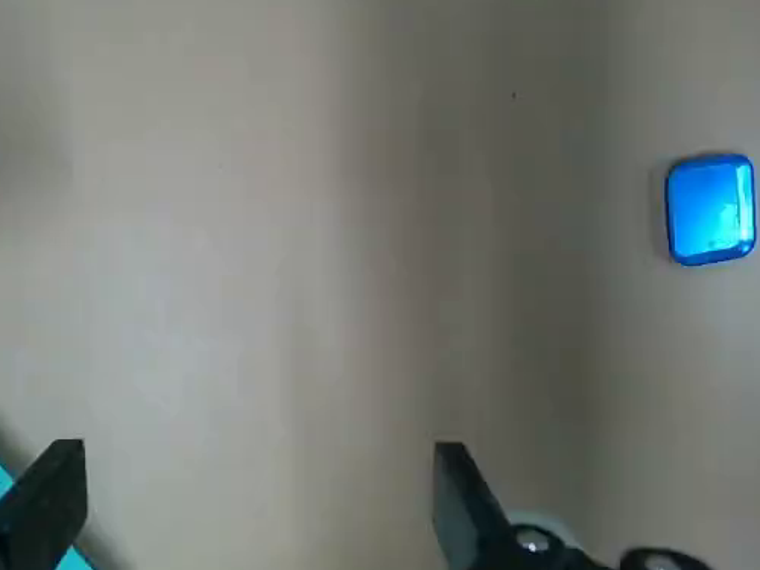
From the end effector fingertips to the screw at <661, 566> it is 93 mm.
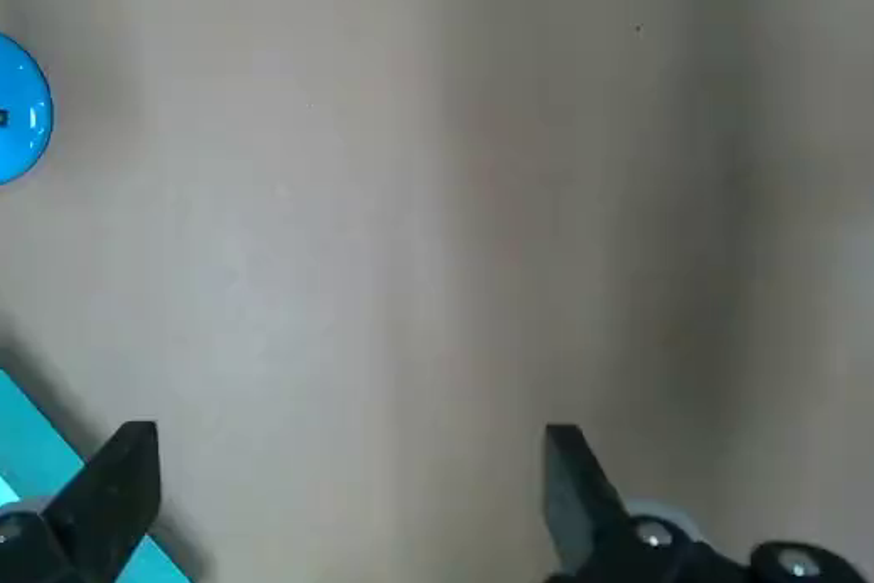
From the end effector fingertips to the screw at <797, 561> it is 93 mm.
